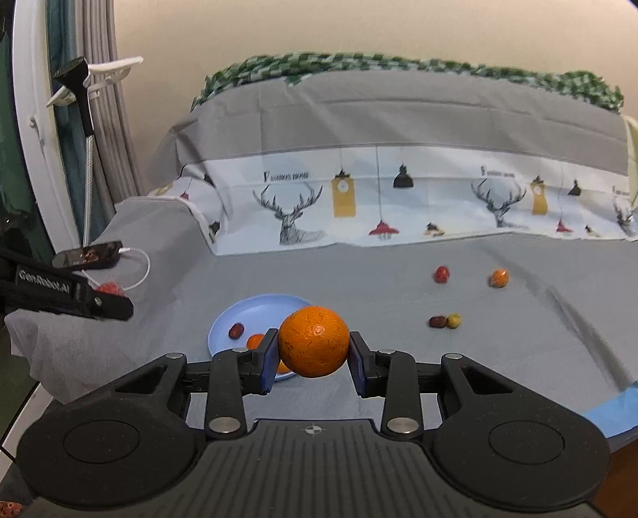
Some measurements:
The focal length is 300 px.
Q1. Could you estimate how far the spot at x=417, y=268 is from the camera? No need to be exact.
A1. 64 centimeters.

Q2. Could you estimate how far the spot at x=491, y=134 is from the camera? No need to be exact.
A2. 71 centimeters.

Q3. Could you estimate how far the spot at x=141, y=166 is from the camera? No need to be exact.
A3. 106 centimeters.

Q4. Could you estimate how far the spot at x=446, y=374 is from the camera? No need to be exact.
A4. 8 centimeters.

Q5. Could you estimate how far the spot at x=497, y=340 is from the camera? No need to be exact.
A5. 43 centimeters.

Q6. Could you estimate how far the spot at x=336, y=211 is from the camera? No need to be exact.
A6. 83 centimeters.

